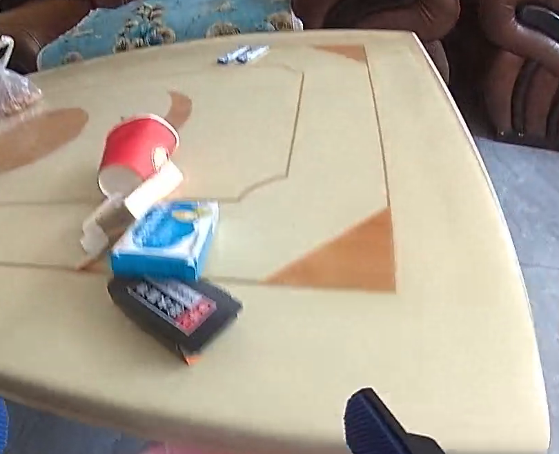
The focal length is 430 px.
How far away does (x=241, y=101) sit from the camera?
0.57 m

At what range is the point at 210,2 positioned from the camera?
1.26 meters

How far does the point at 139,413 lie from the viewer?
0.25m

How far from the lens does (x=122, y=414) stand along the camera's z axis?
254 mm

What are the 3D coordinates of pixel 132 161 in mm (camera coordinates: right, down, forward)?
(-139, -65, 390)

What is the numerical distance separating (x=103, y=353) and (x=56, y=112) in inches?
21.36

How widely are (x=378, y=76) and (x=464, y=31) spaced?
2.830 ft

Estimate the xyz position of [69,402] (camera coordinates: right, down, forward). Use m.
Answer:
(-0.149, 0.128, 0.261)

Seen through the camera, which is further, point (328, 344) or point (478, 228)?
point (478, 228)

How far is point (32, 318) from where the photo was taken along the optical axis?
31.1 cm

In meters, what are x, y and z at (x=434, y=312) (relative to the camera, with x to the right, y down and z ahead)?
(0.115, 0.058, 0.292)

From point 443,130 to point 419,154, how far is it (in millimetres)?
69

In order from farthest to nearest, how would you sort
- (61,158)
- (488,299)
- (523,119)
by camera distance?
(523,119) > (61,158) > (488,299)

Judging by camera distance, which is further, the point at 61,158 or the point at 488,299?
the point at 61,158

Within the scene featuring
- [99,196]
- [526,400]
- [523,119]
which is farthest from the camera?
[523,119]

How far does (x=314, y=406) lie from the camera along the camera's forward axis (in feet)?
0.81

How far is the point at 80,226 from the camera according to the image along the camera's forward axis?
399 millimetres

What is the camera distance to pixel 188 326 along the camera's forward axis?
10.32 inches

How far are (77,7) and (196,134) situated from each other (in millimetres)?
1534

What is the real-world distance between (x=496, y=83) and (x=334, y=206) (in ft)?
3.63

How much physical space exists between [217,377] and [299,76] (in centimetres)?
48.5

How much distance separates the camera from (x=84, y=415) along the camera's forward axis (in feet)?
0.87

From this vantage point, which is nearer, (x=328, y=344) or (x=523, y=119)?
(x=328, y=344)
